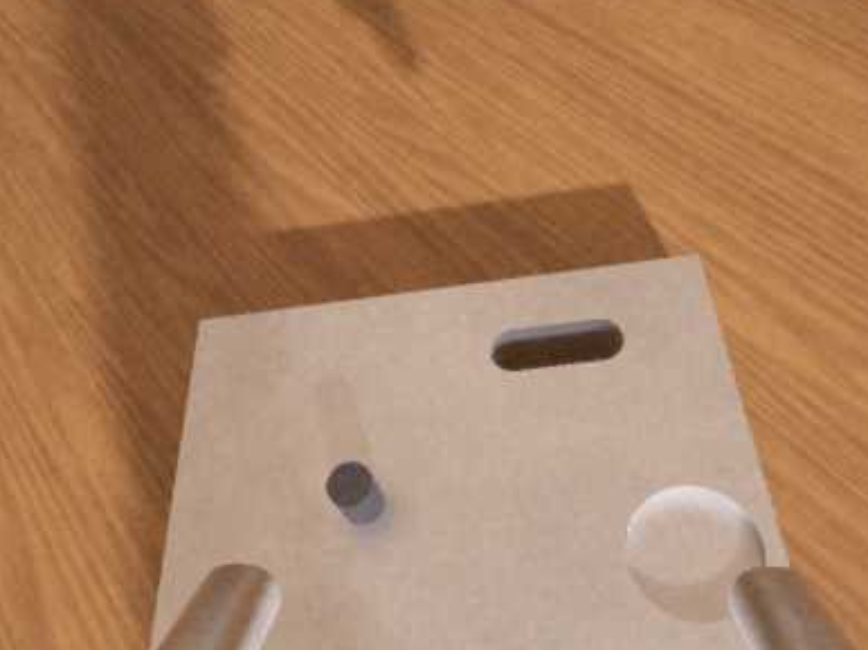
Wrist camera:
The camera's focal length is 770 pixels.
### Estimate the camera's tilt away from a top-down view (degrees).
33

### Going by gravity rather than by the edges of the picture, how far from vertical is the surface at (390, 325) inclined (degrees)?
90

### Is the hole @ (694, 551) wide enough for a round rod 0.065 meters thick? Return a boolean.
False

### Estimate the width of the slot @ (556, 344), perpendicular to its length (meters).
0.017

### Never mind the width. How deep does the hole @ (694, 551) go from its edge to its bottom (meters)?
0.006

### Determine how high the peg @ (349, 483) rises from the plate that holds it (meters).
0.018

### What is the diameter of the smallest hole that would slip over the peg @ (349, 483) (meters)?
0.014

